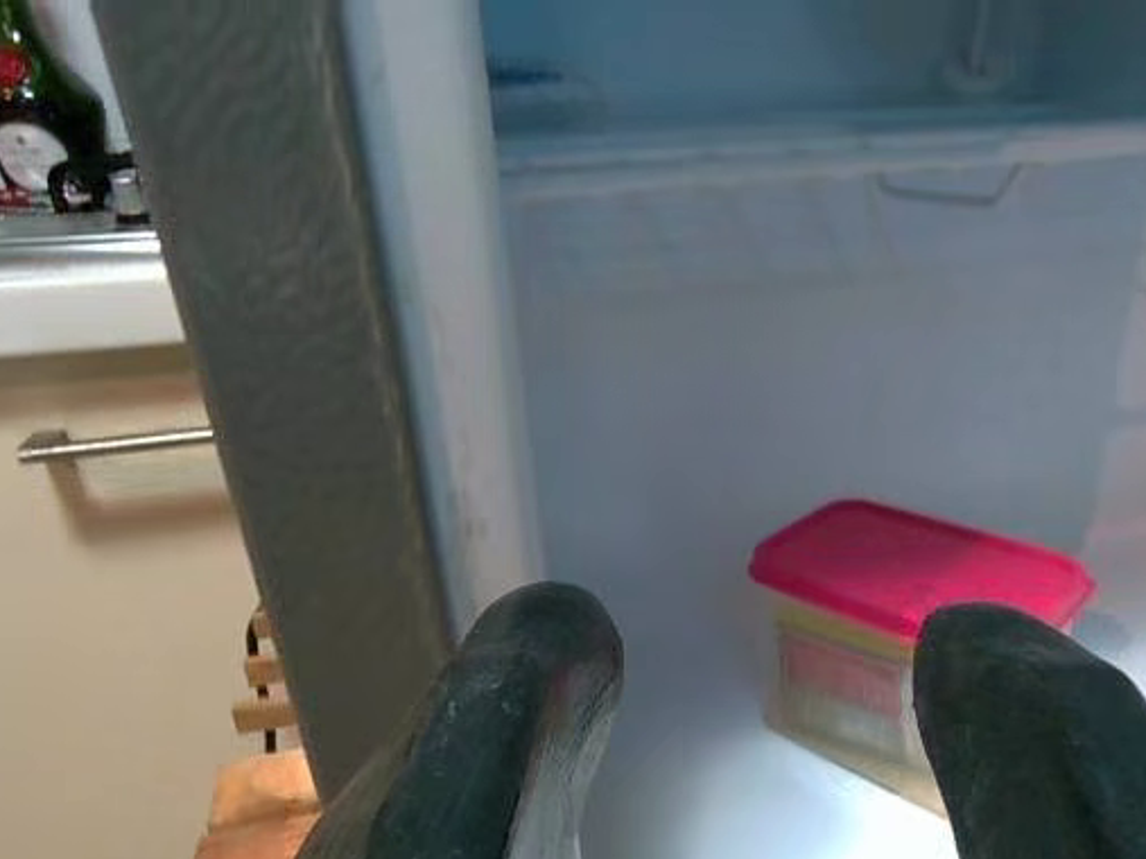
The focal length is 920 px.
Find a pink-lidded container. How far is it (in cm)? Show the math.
Pixel: (855, 575)
Opposite edges: (827, 756), (949, 522)
Size in pixels = √((949 − 827)² + (756 − 522)²) = 264 px
Actual size ≈ 9.0 cm
Depth = focal length × actual size / size in pixels = 920 × 9.0 / 264 = 31.4 cm
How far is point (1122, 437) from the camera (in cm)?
42.1
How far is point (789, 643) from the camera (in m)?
0.297
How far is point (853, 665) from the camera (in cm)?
28.2
